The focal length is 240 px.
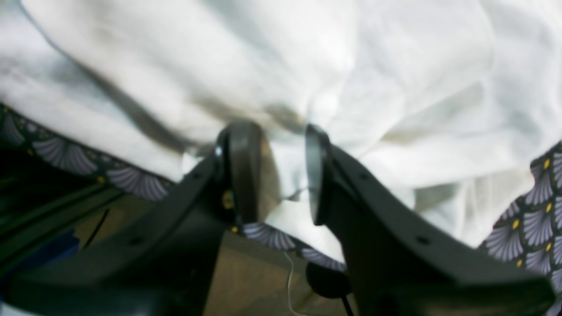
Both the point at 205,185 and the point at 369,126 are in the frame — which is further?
the point at 369,126

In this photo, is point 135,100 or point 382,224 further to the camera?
point 135,100

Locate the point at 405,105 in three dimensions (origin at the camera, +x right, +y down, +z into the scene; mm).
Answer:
(53, -23, 103)

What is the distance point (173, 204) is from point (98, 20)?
90mm

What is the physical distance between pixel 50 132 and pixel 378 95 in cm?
15.9

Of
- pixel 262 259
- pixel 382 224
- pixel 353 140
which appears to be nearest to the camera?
pixel 382 224

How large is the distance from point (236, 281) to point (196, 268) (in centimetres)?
105.4

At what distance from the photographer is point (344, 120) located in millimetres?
106

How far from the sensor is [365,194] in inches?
2.83

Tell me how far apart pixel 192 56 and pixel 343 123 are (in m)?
0.071

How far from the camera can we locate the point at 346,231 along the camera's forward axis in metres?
0.081

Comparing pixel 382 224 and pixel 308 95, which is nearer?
pixel 382 224

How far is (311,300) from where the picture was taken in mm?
1038

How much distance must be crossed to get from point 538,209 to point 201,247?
0.637 ft

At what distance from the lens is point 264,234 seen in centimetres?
13.7

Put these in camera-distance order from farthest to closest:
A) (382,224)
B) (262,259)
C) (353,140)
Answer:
(262,259)
(353,140)
(382,224)

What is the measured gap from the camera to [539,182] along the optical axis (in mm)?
140

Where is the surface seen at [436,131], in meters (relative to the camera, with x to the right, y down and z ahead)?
(0.069, -0.012, 0.108)

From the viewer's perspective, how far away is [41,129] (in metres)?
0.118

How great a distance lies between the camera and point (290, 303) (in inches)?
40.71

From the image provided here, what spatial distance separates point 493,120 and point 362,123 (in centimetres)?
6.9

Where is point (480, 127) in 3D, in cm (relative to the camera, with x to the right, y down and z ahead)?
(9.5, -1.5, 11.4)

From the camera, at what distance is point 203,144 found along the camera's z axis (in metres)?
0.115
